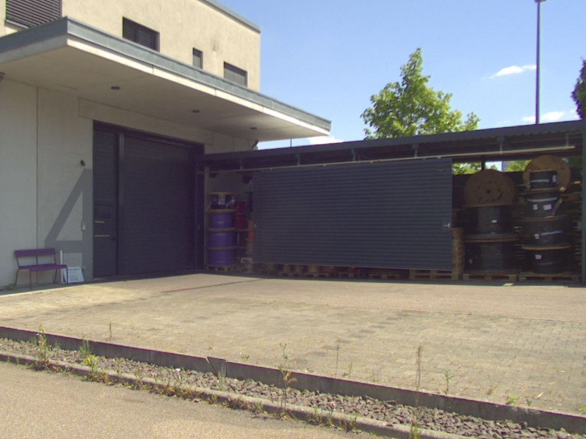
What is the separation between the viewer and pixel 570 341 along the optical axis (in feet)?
23.7

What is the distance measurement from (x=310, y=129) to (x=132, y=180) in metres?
6.32

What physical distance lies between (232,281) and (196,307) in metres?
5.85

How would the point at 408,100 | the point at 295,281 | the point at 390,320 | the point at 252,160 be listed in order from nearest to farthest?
the point at 390,320 → the point at 295,281 → the point at 252,160 → the point at 408,100

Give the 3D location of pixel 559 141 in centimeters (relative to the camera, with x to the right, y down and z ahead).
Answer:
(655, -191, 1577)

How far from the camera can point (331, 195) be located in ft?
53.2

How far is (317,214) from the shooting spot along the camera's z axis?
16.5 m

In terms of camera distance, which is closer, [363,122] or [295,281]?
[295,281]

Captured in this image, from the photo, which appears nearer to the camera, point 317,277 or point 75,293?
point 75,293

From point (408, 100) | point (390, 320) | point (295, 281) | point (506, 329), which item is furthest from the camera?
point (408, 100)

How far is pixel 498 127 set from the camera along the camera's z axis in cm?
1445

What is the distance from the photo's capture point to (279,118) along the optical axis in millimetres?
17479

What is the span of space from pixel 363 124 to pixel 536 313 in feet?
52.3

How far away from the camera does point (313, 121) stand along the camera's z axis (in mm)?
19662

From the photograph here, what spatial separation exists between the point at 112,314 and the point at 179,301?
73.7 inches

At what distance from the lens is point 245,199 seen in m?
21.4

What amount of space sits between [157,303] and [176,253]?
8.02 m

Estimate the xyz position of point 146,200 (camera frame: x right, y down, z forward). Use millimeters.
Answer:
(-4443, -588, 16985)

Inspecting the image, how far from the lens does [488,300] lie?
10994 mm

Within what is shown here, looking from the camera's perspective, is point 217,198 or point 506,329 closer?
point 506,329

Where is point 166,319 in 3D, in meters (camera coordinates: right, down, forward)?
(-1.93, 1.49, 8.55)

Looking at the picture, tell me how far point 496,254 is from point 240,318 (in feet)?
28.1

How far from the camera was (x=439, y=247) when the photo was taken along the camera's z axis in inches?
591
